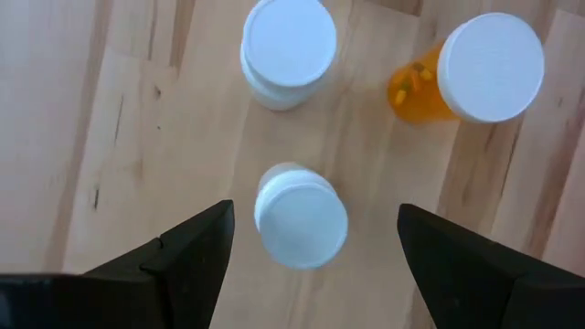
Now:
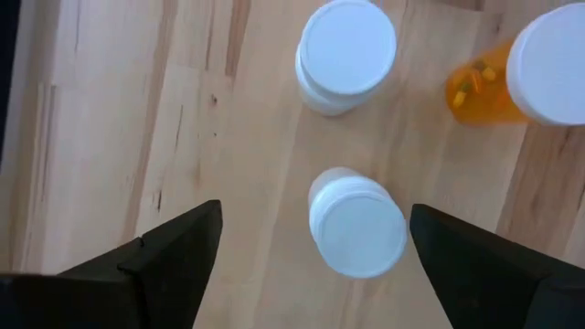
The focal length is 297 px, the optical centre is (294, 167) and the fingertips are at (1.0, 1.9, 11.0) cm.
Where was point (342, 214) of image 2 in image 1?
[287, 206]
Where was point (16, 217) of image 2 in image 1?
out of view
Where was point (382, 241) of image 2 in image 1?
[325, 232]
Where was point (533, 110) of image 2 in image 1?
[460, 109]
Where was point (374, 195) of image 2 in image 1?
[317, 186]
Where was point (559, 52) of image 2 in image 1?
[481, 57]
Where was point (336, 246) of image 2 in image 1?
[282, 238]
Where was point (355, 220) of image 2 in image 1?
[299, 212]
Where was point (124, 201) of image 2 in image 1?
[55, 199]
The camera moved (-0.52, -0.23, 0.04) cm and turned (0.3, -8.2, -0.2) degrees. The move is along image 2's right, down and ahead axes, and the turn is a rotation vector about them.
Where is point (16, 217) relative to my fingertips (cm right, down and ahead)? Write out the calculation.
In image 1: out of view, so can't triangulate
Depth by eye ≈ 19.4 cm
Right of the camera ≈ -18.4 cm
Down from the camera ≈ 3.3 cm
Offset = (right, down, depth) - fingertips = (-18.4, 3.3, 19.4) - (1.0, 1.9, 11.0) = (-19.4, 1.4, 8.4) cm
Would the fingertips close on that exact spot? no
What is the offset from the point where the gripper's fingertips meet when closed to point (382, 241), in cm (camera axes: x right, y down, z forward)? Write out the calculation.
In image 1: (325, 232)
Lens distortion: small
With the camera's turn undone = (325, 232) rotated by (-0.3, 8.2, 0.2) degrees = (369, 236)
Disparity in x = 369 - 382 = -13 px
Pixels from centre = 369 - 294 = 75 px
Depth = (focal length * move right - pixels from centre * move ahead) / disparity = (297 * (-0.52) - 75 * 0.04) / (-13) = (-154.44 - 3) / (-13) = -157.44 / (-13) = 12.1 cm
Right of the camera = (x - centre x) * depth / focal length = (382 - 294) * 12.1 / 297 = 3.6 cm
Down from the camera = (y - centre y) * depth / focal length = (241 - 167) * 12.1 / 297 = 3.0 cm
Offset = (right, down, depth) - fingertips = (3.6, 3.0, 12.1) - (1.0, 1.9, 11.0) = (2.6, 1.1, 1.1) cm
Would the fingertips close on that exact spot? maybe
